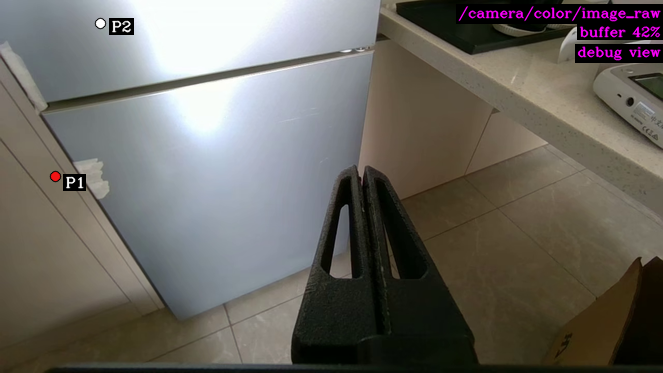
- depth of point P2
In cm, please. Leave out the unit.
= 48.0
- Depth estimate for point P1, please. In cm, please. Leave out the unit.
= 67.2
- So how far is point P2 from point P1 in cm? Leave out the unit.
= 36.6
